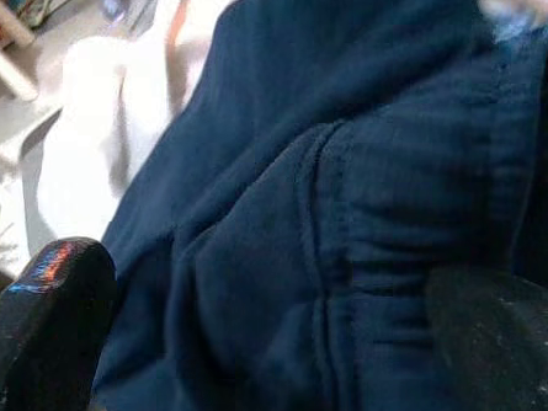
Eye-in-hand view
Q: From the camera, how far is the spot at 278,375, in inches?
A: Approximately 4.5 in.
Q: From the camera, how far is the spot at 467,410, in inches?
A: Approximately 3.3 in.
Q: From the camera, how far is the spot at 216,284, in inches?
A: Approximately 4.7 in.
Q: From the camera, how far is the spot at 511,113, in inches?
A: Approximately 3.7 in.
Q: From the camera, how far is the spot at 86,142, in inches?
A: Approximately 9.1 in.
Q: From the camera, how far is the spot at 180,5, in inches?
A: Approximately 8.8 in.
